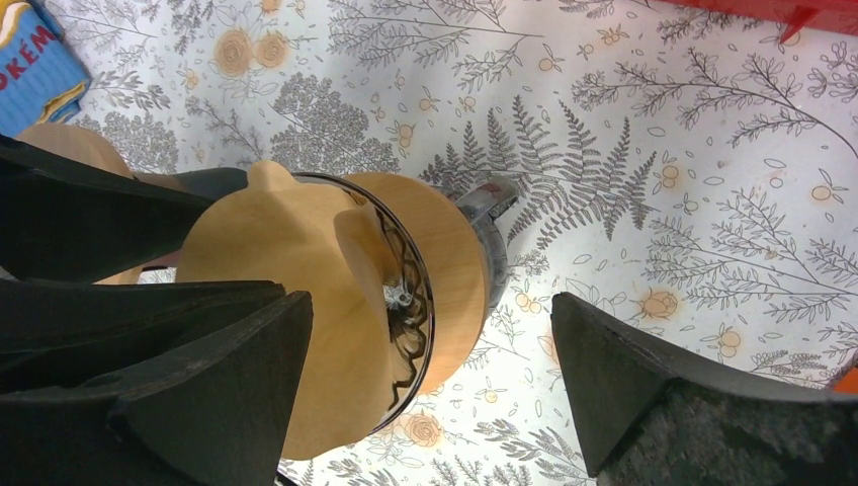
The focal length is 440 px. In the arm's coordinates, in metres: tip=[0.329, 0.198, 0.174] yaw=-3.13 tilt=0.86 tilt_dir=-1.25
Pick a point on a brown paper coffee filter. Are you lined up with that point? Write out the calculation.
Brown paper coffee filter: at (287, 233)
Where the gripper would land if lowered vertically: (477, 278)
Error right in the picture ~ -0.051 m
Error up in the picture ~ 0.024 m
Picture right, in the arm's axes = (cos(yaw), sin(yaw)) = (cos(-3.13), sin(-3.13)) = (-1.000, -0.012)
Picture up, in the arm's axes = (-sin(yaw), cos(yaw)) = (0.012, -1.000)
Move = error right * picture right + error up * picture up = -0.051 * (-1.000, -0.012) + 0.024 * (0.012, -1.000) = (0.051, -0.023) m
Target = tip + move = (0.329, 0.198) + (0.051, -0.023) = (0.380, 0.175) m
Length of the move = sqrt(0.051**2 + (-0.023)**2) = 0.056 m
Lined up (within 0.02 m)? 0.056 >= 0.02, so no
